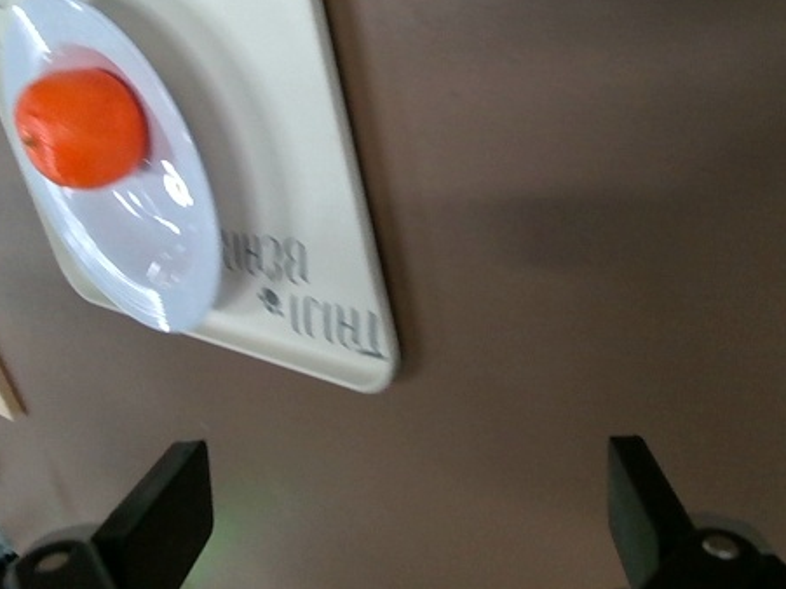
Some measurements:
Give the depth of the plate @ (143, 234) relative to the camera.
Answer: approx. 19.2 inches
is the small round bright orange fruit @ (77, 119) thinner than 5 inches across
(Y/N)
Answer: Y
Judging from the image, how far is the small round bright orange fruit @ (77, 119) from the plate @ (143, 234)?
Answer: approx. 5.1 inches
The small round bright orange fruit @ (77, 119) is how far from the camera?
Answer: approx. 15.0 inches
